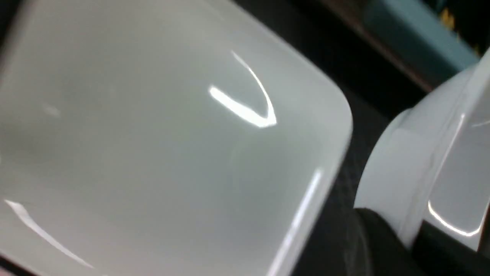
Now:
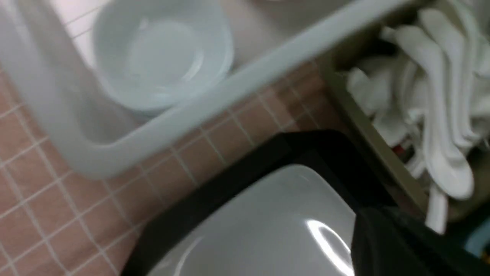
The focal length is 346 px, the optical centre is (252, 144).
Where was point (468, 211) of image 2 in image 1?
out of view
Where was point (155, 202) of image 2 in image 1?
out of view
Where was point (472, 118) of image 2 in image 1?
out of view
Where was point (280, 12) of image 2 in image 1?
out of view
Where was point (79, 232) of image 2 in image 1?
out of view
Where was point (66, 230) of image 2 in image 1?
out of view
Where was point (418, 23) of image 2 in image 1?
out of view
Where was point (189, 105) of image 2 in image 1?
out of view
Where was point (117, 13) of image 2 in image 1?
out of view
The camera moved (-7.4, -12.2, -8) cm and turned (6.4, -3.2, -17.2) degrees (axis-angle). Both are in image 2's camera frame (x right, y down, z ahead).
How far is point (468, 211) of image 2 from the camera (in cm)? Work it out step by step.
Match in image 1: out of view, so can't triangulate
Depth by eye ≈ 33.1 cm
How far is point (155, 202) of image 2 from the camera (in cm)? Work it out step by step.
Match in image 1: out of view, so can't triangulate
Depth by eye ≈ 37.4 cm
